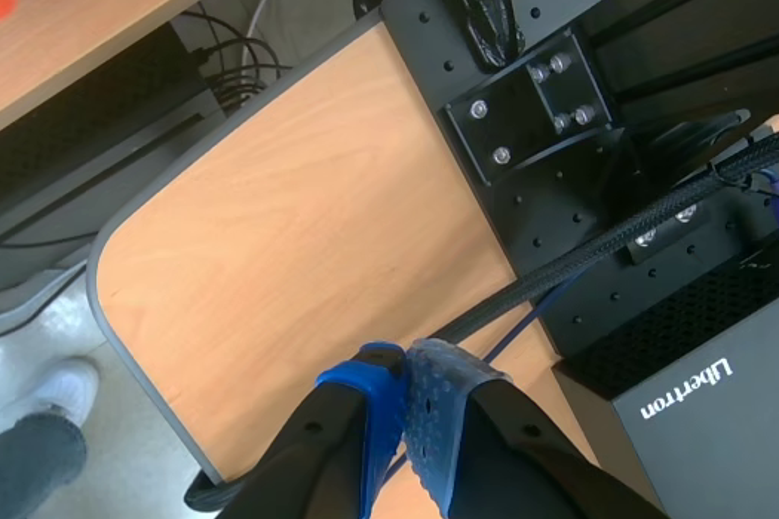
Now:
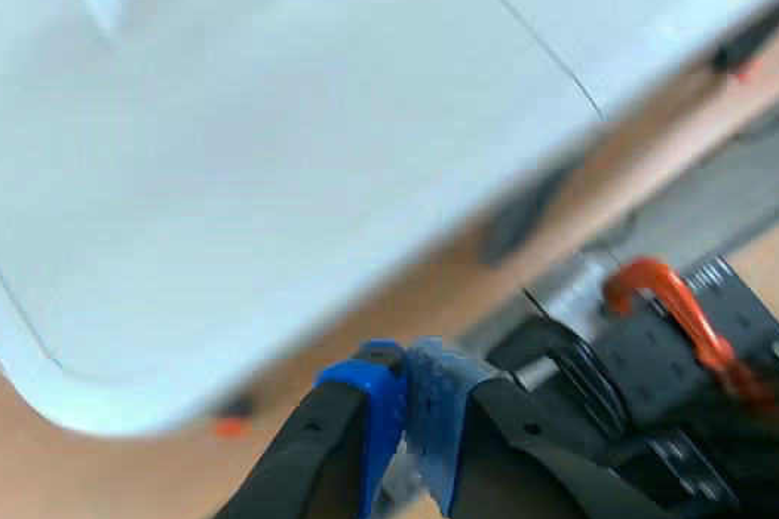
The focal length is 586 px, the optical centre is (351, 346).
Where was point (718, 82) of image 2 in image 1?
out of view
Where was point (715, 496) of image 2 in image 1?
[587, 118]
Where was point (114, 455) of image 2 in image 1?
out of view
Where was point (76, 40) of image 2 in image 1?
out of view
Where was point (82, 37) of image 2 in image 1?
out of view
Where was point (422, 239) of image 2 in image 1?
out of view
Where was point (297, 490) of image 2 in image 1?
on the gripper
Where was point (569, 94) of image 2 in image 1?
out of view
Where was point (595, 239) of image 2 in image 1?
out of view
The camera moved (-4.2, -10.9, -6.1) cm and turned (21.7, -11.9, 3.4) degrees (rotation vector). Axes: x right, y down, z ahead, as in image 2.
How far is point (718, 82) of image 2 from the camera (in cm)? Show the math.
In image 1: out of view, so can't triangulate
Depth ≈ 43.2 cm
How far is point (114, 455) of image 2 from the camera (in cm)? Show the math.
In image 1: out of view, so can't triangulate
Depth ≈ 46.9 cm
